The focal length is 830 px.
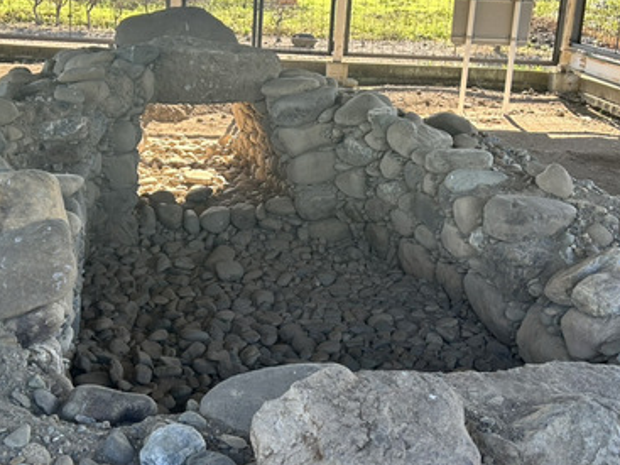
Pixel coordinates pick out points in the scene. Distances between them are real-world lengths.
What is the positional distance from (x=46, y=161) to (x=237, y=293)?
1.59 m

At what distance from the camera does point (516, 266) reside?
4.85 m

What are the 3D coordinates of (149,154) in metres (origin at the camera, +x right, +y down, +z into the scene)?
(-1.59, -0.77, 8.14)

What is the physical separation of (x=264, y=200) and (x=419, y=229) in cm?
157

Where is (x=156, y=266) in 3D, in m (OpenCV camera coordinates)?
(-1.10, 0.24, 5.91)

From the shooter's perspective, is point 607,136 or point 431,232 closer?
point 431,232

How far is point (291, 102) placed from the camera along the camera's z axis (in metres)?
6.22

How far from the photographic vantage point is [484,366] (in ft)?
15.7

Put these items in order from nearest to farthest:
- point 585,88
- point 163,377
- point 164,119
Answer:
point 163,377 < point 164,119 < point 585,88

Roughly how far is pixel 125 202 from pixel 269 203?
1.11 metres

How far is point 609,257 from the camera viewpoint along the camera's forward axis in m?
4.46

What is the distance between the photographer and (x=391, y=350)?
16.3 feet

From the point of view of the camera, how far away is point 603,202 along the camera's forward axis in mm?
5260

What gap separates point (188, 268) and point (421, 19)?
10126 millimetres

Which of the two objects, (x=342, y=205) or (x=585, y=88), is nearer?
(x=342, y=205)

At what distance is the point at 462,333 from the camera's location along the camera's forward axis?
5.08 meters

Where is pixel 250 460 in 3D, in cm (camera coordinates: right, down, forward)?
(-19, 73, 268)

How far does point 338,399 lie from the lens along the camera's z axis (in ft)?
8.56

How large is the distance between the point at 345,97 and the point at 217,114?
4.38 m

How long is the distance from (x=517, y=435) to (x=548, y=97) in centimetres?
1169

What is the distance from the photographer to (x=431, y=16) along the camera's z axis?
48.9 ft

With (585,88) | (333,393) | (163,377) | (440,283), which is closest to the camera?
(333,393)

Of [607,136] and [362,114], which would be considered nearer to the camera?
[362,114]
